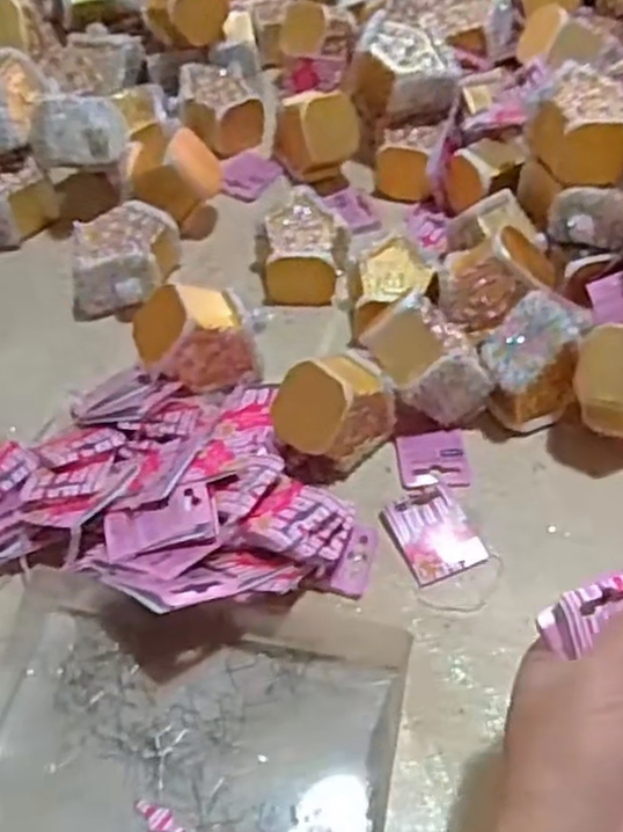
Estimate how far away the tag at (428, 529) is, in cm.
52.1
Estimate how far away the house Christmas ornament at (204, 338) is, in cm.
56.0
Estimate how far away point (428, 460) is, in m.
0.554
